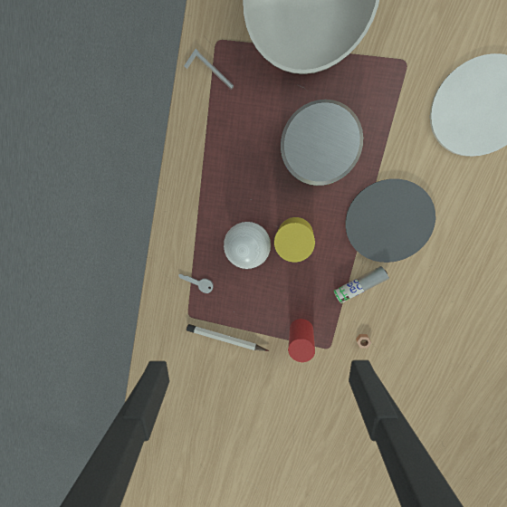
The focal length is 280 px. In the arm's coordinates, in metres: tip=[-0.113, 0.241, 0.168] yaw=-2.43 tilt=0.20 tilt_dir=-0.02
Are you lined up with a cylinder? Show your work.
Cylinder: pixel (294, 240)
Spot straight below the gripper: (285, 249)
Error right in the picture: about 0.010 m
Error up in the picture: about 0.010 m
Picture right, in the arm's axes = (cos(yaw), sin(yaw)) = (cos(-2.43), sin(-2.43)) = (-0.757, -0.653)
Picture up, in the arm's axes = (-sin(yaw), cos(yaw)) = (0.653, -0.757)
Move = error right * picture right + error up * picture up = 0.010 * (-0.757, -0.653) + 0.010 * (0.653, -0.757) = (-0.001, -0.014) m
Target = tip + move = (-0.113, 0.241) + (-0.001, -0.014) = (-0.114, 0.227) m
Length of the move = sqrt((-0.001)^2 + (-0.014)^2) = 0.014 m
Lined up (within 0.02 m)? 0.014 < 0.02, so yes
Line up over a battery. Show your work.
Battery: pixel (361, 284)
Spot straight below the gripper: (285, 249)
Error right in the picture: about 0.090 m
Error up in the picture: about -0.050 m
Picture right, in the arm's axes = (cos(yaw), sin(yaw)) = (cos(-2.43), sin(-2.43)) = (-0.757, -0.653)
Picture up, in the arm's axes = (-sin(yaw), cos(yaw)) = (0.653, -0.757)
Move = error right * picture right + error up * picture up = 0.090 * (-0.757, -0.653) + (-0.050) * (0.653, -0.757) = (-0.101, -0.021) m
Target = tip + move = (-0.113, 0.241) + (-0.101, -0.021) = (-0.214, 0.220) m
Length of the move = sqrt((-0.101)^2 + (-0.021)^2) = 0.103 m
Lined up already (within 0.02 m)? 0.103 >= 0.02, so no
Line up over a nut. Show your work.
Nut: pixel (363, 344)
Spot straight below the gripper: (285, 249)
Error right in the picture: about 0.103 m
Error up in the picture: about -0.140 m
Picture right, in the arm's axes = (cos(yaw), sin(yaw)) = (cos(-2.43), sin(-2.43)) = (-0.757, -0.653)
Picture up, in the arm's axes = (-sin(yaw), cos(yaw)) = (0.653, -0.757)
Move = error right * picture right + error up * picture up = 0.103 * (-0.757, -0.653) + (-0.140) * (0.653, -0.757) = (-0.169, 0.039) m
Target = tip + move = (-0.113, 0.241) + (-0.169, 0.039) = (-0.282, 0.280) m
Length of the move = sqrt((-0.169)^2 + 0.039^2) = 0.173 m
Lined up already (within 0.02 m)? 0.173 >= 0.02, so no
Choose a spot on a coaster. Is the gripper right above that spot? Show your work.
Coaster: pixel (390, 220)
Spot straight below the gripper: (285, 249)
Error right in the picture: about 0.119 m
Error up in the picture: about 0.027 m
Picture right, in the arm's axes = (cos(yaw), sin(yaw)) = (cos(-2.43), sin(-2.43)) = (-0.757, -0.653)
Picture up, in the arm's axes = (-sin(yaw), cos(yaw)) = (0.653, -0.757)
Move = error right * picture right + error up * picture up = 0.119 * (-0.757, -0.653) + 0.027 * (0.653, -0.757) = (-0.072, -0.098) m
Target = tip + move = (-0.113, 0.241) + (-0.072, -0.098) = (-0.185, 0.143) m
Length of the move = sqrt((-0.072)^2 + (-0.098)^2) = 0.122 m
Lined up (within 0.02 m)? 0.122 >= 0.02, so no
